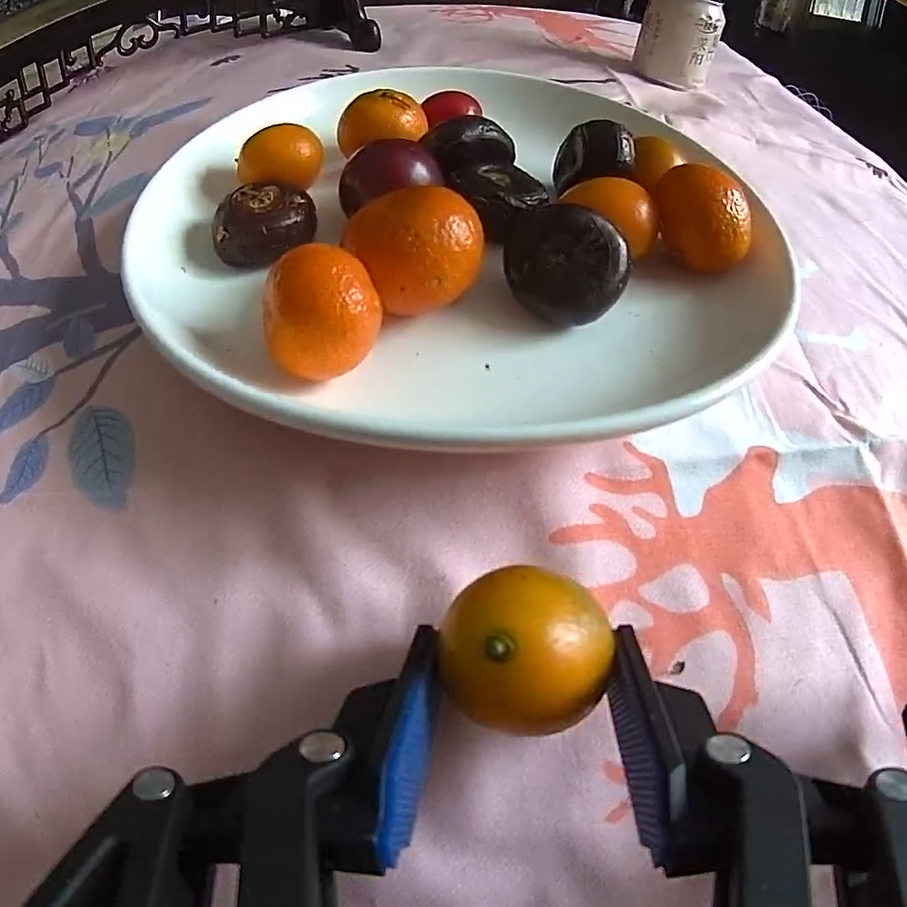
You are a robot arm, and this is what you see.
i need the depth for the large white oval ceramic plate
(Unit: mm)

165 millimeters.

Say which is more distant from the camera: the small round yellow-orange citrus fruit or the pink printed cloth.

The pink printed cloth.

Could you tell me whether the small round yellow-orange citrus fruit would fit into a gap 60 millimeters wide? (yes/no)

Yes.

